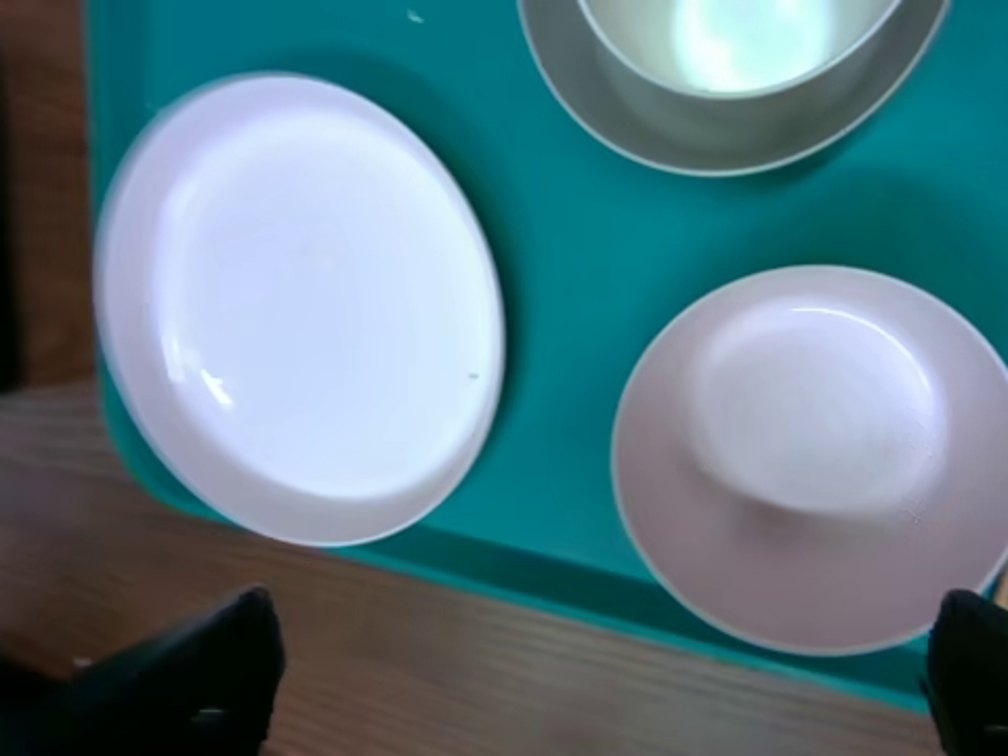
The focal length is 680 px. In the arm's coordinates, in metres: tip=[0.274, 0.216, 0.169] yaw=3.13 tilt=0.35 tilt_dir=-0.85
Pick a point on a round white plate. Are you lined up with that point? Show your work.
Round white plate: pixel (299, 297)
Going straight down, the gripper lands at: (711, 394)
Gap right in the image ≈ -0.180 m
Gap up in the image ≈ 0.033 m
Image right, in the arm's axes = (cos(yaw), sin(yaw)) = (cos(3.13), sin(3.13)) = (-1.000, 0.012)
Image up, in the arm's axes = (-sin(yaw), cos(yaw)) = (-0.012, -1.000)
Move = gap right * image right + gap up * image up = -0.180 * (-1.000, 0.012) + 0.033 * (-0.012, -1.000) = (0.180, -0.035) m
New position = tip + move = (0.274, 0.216) + (0.180, -0.035) = (0.454, 0.181) m
Length of the move = sqrt(0.180^2 + (-0.035)^2) = 0.183 m
Lined up (within 0.02 m)? 0.183 >= 0.02, so no
